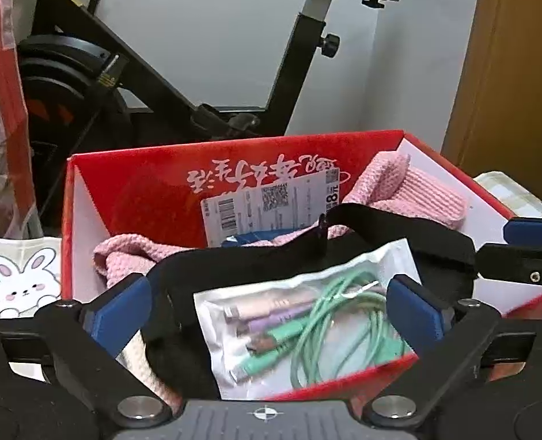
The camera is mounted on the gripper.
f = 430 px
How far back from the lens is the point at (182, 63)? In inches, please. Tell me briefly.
The range from the camera to the point at (182, 63) is 45.3 inches.
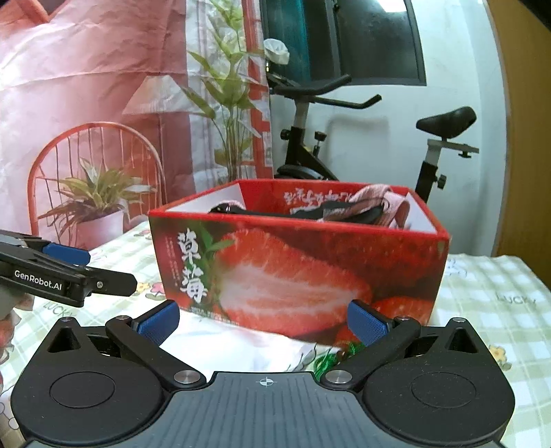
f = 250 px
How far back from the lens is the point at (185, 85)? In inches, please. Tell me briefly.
The range from the camera to the point at (185, 85) is 26.6 inches.
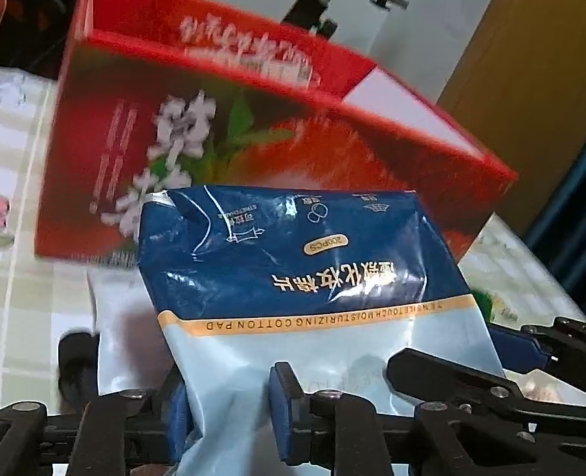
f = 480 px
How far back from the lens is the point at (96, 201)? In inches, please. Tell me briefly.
The range from the camera to the point at (96, 201) is 9.2 inches.
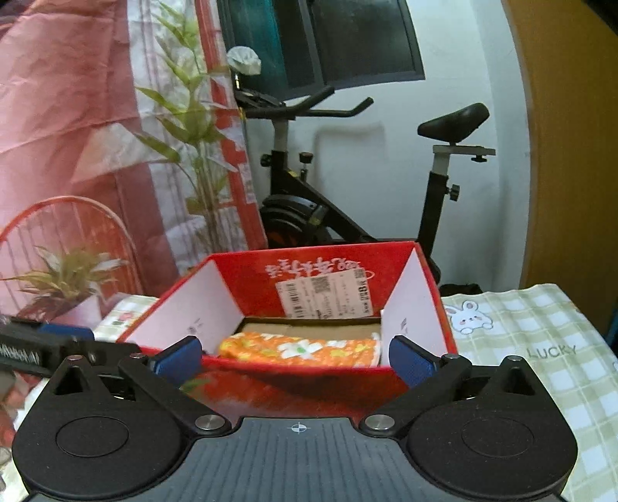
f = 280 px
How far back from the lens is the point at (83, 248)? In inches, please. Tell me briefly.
The range from the camera to the point at (83, 248) is 21.0 inches.
